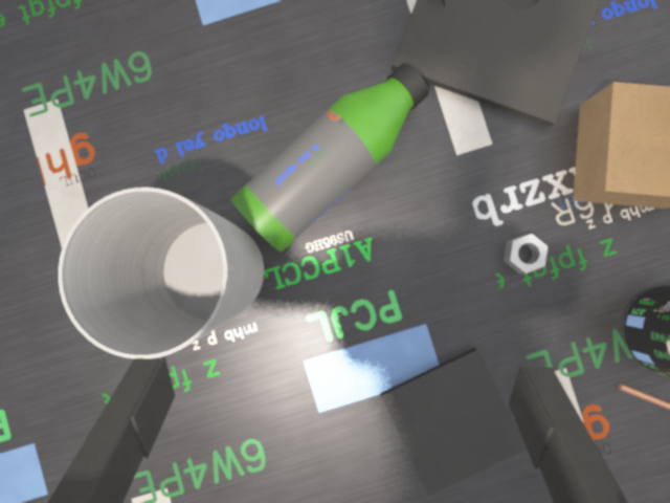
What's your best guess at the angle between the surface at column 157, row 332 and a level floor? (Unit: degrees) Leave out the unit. 88
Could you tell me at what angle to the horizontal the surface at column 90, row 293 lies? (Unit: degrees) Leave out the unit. 89
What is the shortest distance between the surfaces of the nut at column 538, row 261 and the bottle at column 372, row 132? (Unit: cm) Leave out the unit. 11.3
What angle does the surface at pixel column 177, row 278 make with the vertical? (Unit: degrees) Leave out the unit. 90
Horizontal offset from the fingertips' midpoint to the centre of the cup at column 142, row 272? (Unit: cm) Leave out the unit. 10.7
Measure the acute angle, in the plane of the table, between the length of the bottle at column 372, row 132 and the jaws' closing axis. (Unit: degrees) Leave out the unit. 44
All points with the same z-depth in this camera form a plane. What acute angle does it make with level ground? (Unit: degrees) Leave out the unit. 3
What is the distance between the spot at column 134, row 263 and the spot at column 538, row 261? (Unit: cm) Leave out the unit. 28.8
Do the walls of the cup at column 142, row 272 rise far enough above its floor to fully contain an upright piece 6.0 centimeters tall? yes
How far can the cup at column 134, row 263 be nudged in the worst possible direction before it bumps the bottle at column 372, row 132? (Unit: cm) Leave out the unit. 0.9
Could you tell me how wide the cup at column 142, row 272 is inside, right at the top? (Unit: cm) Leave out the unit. 8.4
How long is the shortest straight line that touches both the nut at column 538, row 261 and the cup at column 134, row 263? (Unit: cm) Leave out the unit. 18.6
